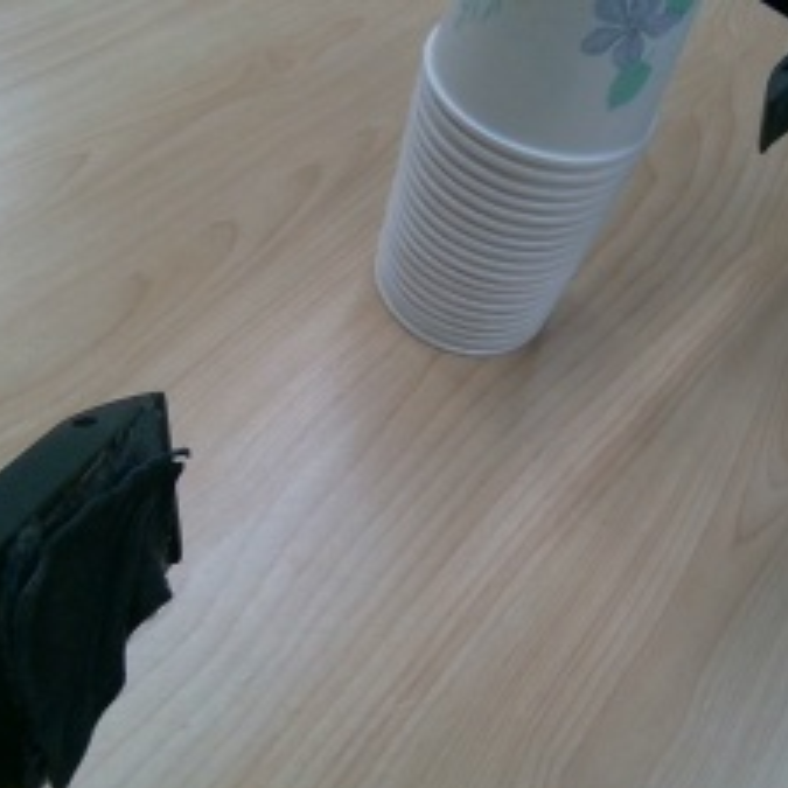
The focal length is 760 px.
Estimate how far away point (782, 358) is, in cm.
32.0
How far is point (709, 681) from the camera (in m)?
0.24
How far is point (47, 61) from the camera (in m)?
0.32
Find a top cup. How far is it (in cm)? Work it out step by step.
Location: (555, 68)
Edges: (436, 78), (667, 78)
Size in the image = 667 - 436 = 231 px
Actual size ≈ 6.2 cm
Depth = focal length × actual size / size in the image = 760 × 6.2 / 231 = 20.4 cm
